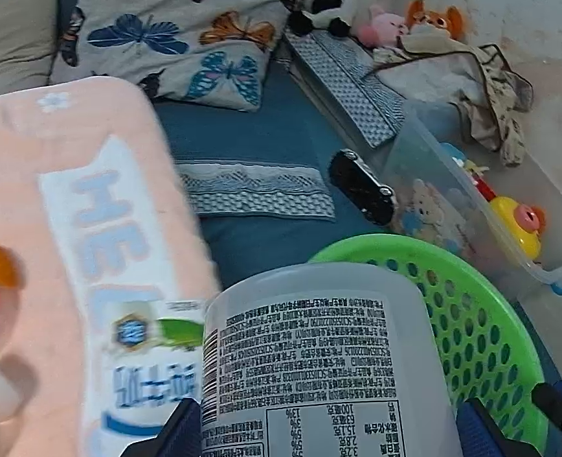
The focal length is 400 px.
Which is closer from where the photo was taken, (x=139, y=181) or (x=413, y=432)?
(x=413, y=432)

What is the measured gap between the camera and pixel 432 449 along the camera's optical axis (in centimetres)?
8.2

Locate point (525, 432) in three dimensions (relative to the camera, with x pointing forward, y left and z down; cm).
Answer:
(28.0, -22.3, 18.0)

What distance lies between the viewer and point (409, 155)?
75.4cm

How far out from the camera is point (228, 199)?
30.93 inches

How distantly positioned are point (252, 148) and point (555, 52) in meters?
0.738

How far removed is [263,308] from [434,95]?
0.875 m

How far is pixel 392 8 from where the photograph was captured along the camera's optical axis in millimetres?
1025

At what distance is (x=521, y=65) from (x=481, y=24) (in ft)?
0.542

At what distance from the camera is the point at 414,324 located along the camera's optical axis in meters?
0.107

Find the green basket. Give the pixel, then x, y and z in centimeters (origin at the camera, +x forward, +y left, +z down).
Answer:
[485, 339], at (36.7, -21.4, 11.1)

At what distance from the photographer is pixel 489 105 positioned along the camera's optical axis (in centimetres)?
75.7

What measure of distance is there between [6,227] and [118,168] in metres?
0.118

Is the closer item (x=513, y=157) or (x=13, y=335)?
(x=13, y=335)

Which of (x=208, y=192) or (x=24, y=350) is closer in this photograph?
(x=24, y=350)

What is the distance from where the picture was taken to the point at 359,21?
3.319 ft

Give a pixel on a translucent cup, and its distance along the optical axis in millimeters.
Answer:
(329, 443), 82 millimeters

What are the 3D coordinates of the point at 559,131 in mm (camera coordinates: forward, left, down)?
(708, -597, -244)

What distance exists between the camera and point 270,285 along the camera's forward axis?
0.367 ft
